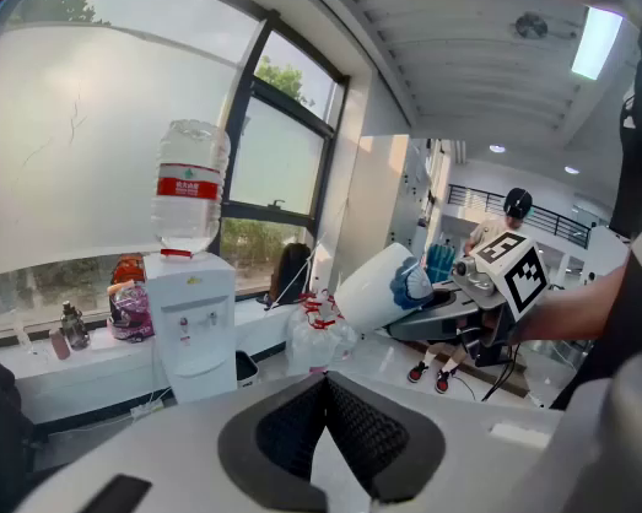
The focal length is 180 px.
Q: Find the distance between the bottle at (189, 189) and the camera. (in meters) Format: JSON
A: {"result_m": 0.51}
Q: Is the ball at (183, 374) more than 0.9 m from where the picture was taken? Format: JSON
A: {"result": null}
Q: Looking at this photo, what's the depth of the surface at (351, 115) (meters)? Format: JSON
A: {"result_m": 1.53}
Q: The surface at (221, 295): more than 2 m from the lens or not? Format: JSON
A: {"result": false}
